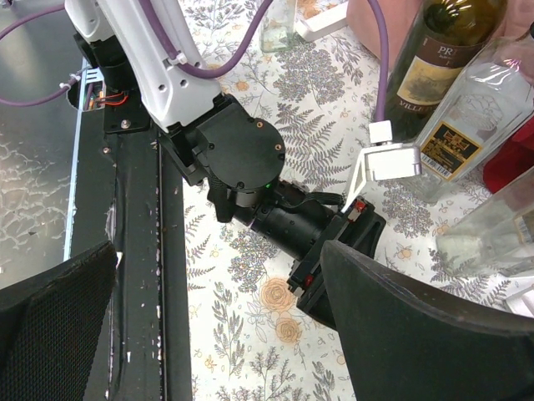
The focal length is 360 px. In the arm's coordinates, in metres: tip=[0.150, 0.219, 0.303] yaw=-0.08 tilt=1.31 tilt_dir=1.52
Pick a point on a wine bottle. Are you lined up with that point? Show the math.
Wine bottle: at (455, 24)
Spot straight below the gripper: (249, 328)
Error right in the picture ≈ 0.208 m
Error up in the picture ≈ 0.246 m
Picture right, in the arm's axes = (cos(yaw), sin(yaw)) = (cos(-0.08), sin(-0.08)) = (0.997, -0.080)
Picture up, in the arm's axes = (-sin(yaw), cos(yaw)) = (0.080, 0.997)
Move = error right × picture right + error up × picture up = 0.208 × (0.997, -0.080) + 0.246 × (0.080, 0.997) = (0.227, 0.229) m
New position = tip + move = (0.150, 0.219) + (0.227, 0.229) = (0.377, 0.448) m
Length of the move = √(0.227² + 0.229²) = 0.322 m
Lined up (within 0.02 m)? 0.322 ≥ 0.02, so no
